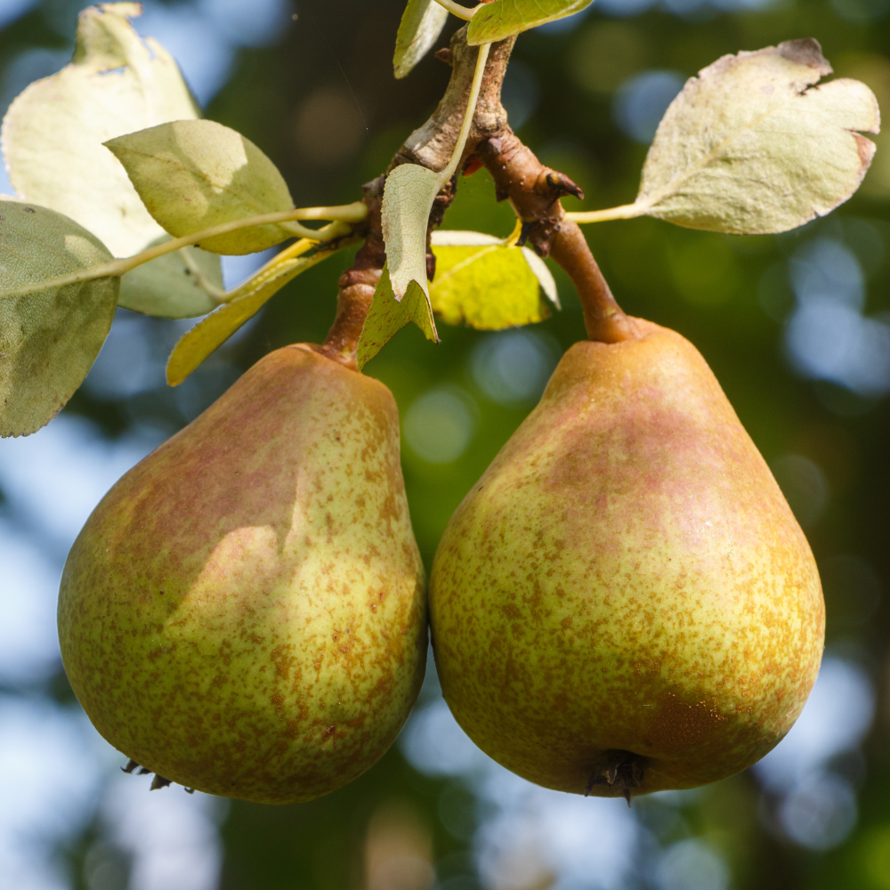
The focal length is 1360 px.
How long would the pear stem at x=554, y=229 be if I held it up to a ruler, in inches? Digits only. 1.8
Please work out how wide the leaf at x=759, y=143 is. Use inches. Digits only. 1.4
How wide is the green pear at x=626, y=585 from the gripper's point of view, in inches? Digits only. 2.6
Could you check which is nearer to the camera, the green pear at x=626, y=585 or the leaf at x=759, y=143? green pear
